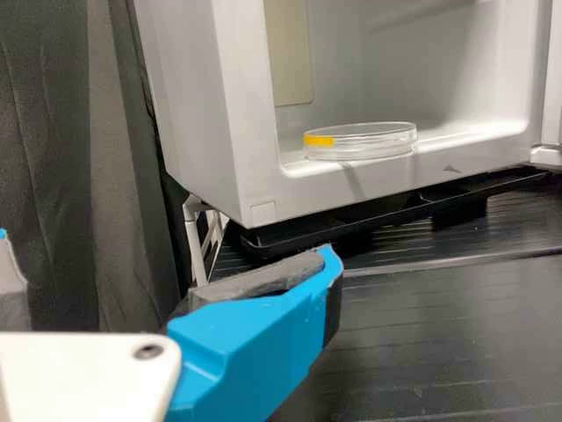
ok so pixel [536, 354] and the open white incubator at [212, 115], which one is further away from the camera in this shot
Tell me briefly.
Farther: the open white incubator at [212, 115]

